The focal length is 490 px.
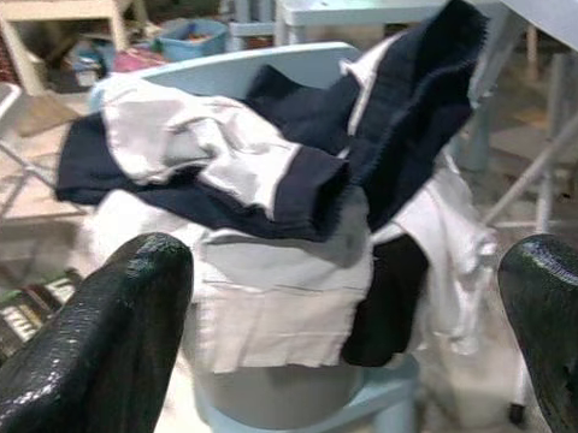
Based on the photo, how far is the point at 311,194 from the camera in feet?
1.104

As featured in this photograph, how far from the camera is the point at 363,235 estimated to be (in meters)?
0.402

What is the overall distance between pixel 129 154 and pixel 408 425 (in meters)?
0.588

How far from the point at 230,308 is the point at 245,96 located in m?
0.344

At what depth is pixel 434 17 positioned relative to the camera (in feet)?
1.341

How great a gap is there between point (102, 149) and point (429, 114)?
0.303m

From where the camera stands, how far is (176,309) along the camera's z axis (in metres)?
0.092

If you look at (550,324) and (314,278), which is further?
(314,278)

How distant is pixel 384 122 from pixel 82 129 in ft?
0.988

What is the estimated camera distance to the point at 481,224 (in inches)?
16.66

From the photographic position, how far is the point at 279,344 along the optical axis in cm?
39.0

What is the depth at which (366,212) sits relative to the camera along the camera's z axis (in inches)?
15.78

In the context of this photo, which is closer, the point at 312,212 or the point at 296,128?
the point at 312,212

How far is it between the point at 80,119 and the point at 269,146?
9.50 inches

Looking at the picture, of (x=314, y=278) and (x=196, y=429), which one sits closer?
(x=314, y=278)

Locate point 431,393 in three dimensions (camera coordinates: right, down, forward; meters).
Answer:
(0.280, 0.350, 0.938)

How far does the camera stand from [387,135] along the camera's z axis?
37.6 cm

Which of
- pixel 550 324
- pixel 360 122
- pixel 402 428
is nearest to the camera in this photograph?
pixel 550 324

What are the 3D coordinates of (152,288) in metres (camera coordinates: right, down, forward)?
(-0.022, 0.012, 0.080)

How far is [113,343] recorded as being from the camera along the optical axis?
0.065m

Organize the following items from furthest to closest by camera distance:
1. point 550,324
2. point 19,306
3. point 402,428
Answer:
point 19,306 → point 402,428 → point 550,324

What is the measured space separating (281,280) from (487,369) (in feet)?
2.532

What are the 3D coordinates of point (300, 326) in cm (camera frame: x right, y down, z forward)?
(0.9, 8.8, 38.7)
